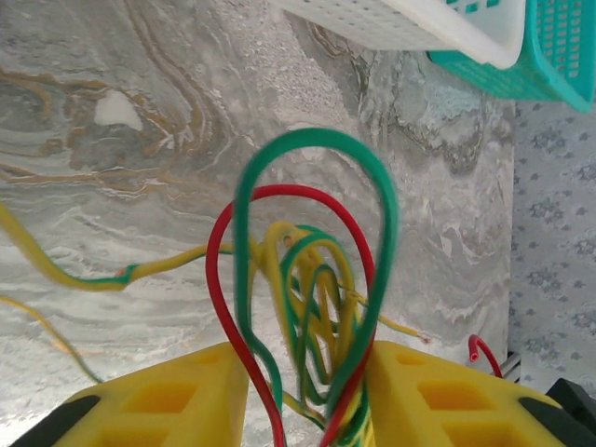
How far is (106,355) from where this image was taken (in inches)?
6.90

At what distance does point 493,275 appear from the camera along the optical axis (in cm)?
52.6

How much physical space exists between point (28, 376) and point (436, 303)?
0.37m

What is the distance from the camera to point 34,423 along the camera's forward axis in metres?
0.16

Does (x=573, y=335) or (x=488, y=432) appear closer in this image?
(x=488, y=432)

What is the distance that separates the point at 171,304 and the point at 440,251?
0.31 m

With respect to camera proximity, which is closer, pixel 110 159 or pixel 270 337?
pixel 110 159

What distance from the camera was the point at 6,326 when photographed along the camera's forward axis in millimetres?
149

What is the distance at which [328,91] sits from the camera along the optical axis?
0.900 ft

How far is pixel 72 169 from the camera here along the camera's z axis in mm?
163

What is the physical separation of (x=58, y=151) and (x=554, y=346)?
2.374 ft

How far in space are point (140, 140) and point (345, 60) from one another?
0.18 meters

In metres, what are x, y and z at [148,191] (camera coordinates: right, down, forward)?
(-0.079, -0.017, 0.186)

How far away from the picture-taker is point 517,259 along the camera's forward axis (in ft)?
2.08

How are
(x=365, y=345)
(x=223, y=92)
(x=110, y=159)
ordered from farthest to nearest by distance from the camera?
(x=223, y=92)
(x=110, y=159)
(x=365, y=345)

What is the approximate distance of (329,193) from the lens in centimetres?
27.9

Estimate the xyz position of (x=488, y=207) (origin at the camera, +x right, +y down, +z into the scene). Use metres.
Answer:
(0.258, -0.023, 0.504)
